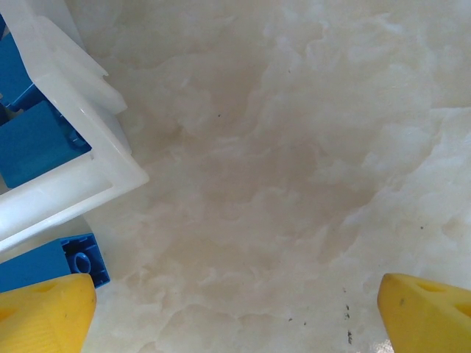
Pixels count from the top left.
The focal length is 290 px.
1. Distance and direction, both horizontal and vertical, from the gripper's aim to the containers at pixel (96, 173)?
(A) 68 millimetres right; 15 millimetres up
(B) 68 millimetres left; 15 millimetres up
(B) 68 millimetres left; 15 millimetres up
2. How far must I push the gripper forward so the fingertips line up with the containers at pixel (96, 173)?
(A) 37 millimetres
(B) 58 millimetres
(B) 58 millimetres
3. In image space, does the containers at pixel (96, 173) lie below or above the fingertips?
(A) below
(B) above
(B) above
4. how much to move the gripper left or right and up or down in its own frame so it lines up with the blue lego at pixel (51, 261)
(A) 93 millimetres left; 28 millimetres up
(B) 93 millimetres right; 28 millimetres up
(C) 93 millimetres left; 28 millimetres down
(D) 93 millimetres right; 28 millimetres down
(C) 93 millimetres left; 28 millimetres down
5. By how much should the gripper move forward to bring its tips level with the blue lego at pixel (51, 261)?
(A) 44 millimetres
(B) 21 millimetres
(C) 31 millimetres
(A) 44 millimetres
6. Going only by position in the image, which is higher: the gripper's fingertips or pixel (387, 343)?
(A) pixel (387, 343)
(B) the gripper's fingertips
(B) the gripper's fingertips
